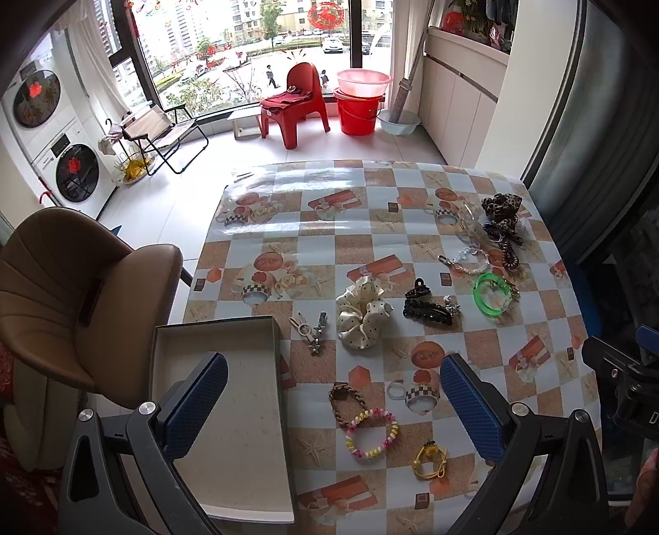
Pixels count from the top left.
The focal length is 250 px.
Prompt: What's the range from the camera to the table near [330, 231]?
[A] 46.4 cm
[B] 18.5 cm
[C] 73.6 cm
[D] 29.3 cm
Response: [A] 46.4 cm

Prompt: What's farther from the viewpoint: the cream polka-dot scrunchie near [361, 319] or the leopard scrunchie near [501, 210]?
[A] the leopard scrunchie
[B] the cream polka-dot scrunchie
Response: [A] the leopard scrunchie

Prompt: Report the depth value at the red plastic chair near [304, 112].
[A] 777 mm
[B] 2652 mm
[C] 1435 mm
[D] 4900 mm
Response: [C] 1435 mm

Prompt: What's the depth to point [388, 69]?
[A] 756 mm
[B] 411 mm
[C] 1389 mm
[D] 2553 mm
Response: [C] 1389 mm

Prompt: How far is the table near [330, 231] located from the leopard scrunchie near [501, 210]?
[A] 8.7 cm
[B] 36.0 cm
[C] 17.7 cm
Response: [B] 36.0 cm

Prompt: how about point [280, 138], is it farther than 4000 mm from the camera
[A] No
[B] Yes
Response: [A] No

